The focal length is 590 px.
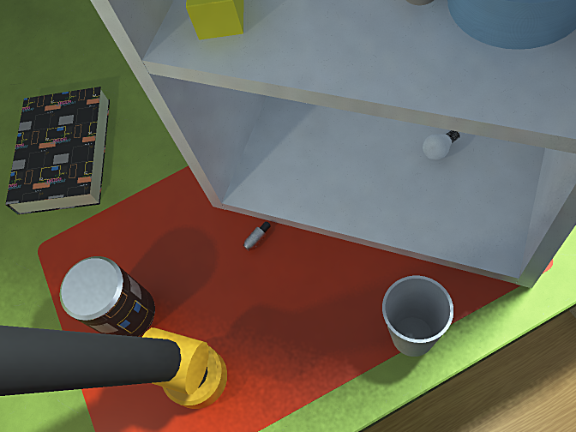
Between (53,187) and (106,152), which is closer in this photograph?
(53,187)

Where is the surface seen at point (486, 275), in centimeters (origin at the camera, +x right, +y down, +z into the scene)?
(23.0, 6.9, 69.0)

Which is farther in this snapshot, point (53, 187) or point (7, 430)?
point (53, 187)

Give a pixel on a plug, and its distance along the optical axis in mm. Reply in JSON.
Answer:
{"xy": [256, 237], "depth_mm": 741}

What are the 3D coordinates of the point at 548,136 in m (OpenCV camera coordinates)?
(0.186, -0.057, 0.427)

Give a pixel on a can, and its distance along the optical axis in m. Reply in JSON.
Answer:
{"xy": [106, 298], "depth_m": 0.630}

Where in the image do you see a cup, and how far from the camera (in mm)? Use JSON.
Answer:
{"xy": [417, 314], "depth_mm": 669}

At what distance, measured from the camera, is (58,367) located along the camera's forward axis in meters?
0.375

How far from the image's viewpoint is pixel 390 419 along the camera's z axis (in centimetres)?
129.3

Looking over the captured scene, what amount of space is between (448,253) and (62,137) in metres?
0.555

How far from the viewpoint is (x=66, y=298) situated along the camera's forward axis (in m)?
0.638

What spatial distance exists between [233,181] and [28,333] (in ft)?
1.458

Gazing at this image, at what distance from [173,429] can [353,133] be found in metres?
0.430

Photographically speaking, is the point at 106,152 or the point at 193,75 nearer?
the point at 193,75

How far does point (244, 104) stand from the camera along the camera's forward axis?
760mm

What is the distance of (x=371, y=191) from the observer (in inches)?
29.17

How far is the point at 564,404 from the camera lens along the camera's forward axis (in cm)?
125.7

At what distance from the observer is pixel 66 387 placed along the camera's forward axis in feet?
1.307

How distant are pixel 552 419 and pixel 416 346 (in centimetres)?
83.8

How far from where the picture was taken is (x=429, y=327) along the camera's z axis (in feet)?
2.205

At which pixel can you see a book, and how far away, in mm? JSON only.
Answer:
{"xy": [59, 152], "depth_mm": 826}
